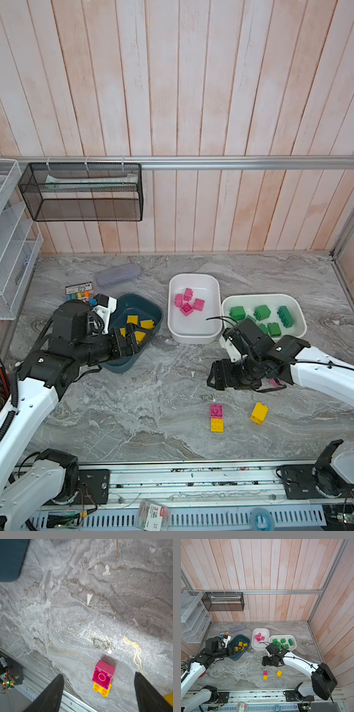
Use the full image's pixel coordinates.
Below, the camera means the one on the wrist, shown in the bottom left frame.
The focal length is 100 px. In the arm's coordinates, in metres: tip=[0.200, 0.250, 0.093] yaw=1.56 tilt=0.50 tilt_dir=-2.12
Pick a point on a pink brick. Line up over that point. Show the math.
Pink brick: pixel (103, 674)
Where the gripper would land: (116, 645)
Gap right in the picture ≈ -0.015 m
Gap up in the picture ≈ -0.042 m
Picture right, in the arm's axes = (cos(yaw), sin(yaw)) = (cos(1.56), sin(1.56)) = (0.011, 1.000)
Picture up, in the arm's axes = (-sin(yaw), cos(yaw)) = (-1.000, 0.011)
Move = gap right * picture right + gap up * picture up = -0.015 * (0.011, 1.000) + (-0.042) * (-1.000, 0.011) = (0.042, -0.015) m
New position = tip + move = (0.200, 0.250) + (0.042, -0.015) = (0.242, 0.235) m
Length of the move = sqrt(0.042^2 + (-0.015)^2) = 0.045 m
Lined up to begin with (within 0.02 m)? 0.045 >= 0.02, so no
